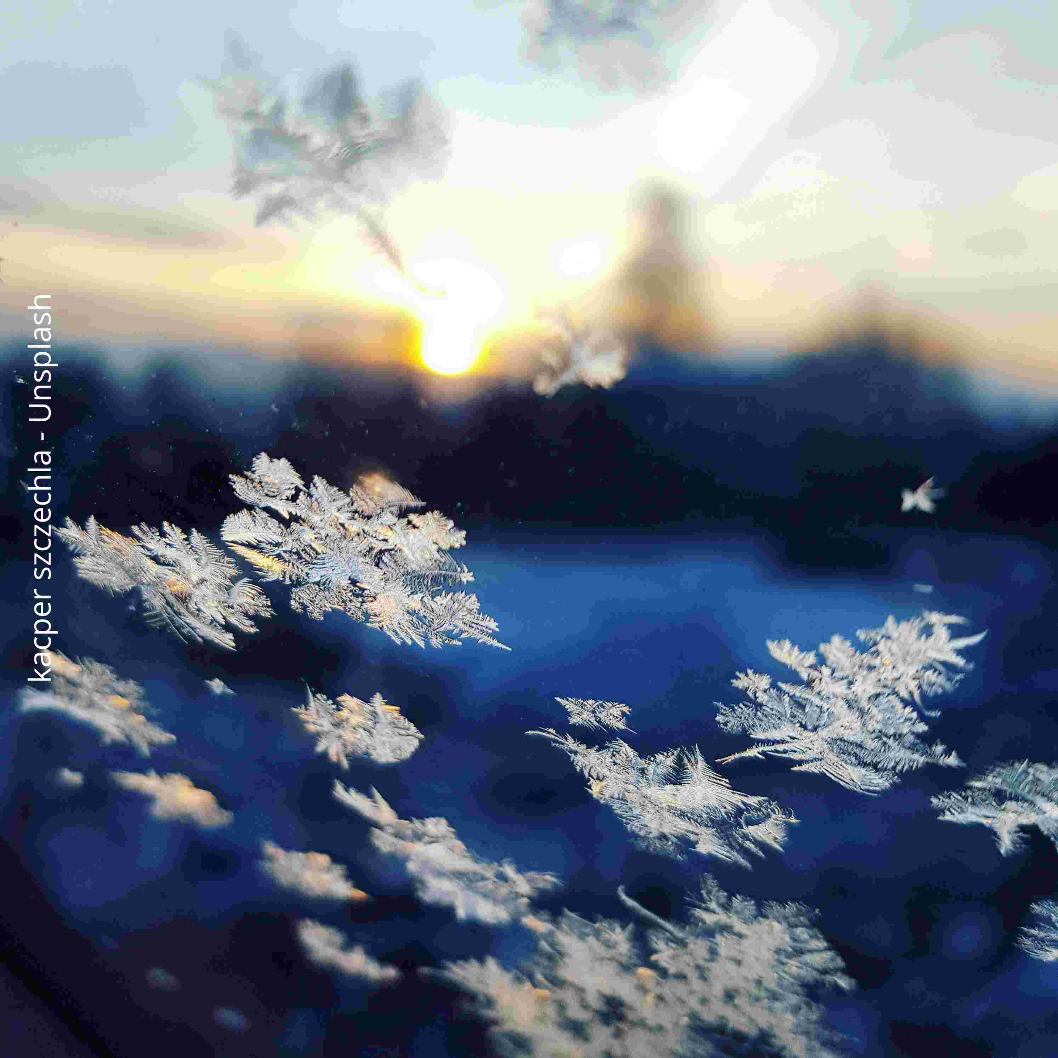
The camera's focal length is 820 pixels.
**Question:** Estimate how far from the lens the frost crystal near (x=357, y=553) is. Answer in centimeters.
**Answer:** Around 5.6 centimeters

